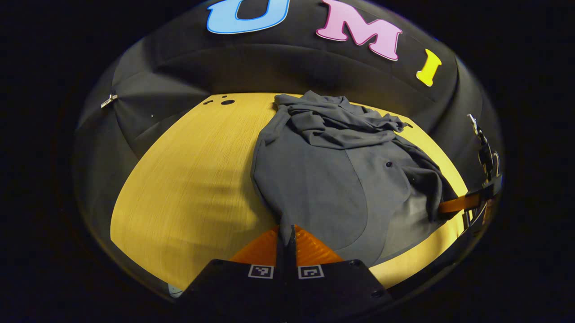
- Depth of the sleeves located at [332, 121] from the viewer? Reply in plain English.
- The sleeves located at [332, 121] sits about 12.9 inches away.
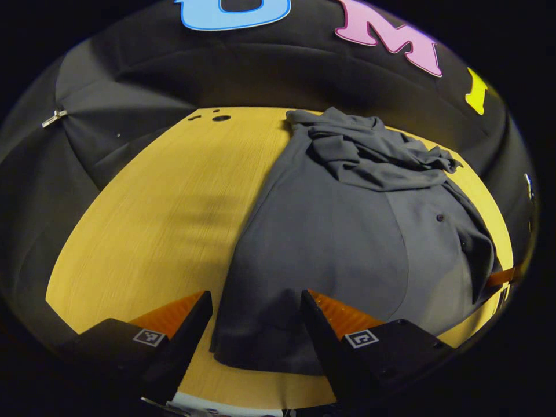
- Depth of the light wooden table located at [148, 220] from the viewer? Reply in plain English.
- The light wooden table located at [148, 220] sits about 8.2 inches away.
